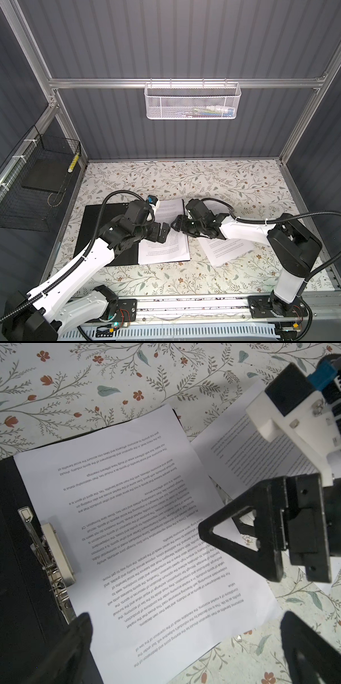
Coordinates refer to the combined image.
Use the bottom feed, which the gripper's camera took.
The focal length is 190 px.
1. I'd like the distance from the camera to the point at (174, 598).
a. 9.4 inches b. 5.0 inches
a.
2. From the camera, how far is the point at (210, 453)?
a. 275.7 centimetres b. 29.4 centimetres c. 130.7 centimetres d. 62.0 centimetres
b.
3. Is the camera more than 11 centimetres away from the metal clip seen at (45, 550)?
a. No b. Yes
b.
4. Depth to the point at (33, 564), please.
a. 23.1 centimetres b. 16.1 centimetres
a.
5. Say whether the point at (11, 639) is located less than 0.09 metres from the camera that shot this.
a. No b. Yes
a.
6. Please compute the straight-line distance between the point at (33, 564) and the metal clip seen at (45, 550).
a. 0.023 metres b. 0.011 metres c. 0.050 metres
a.
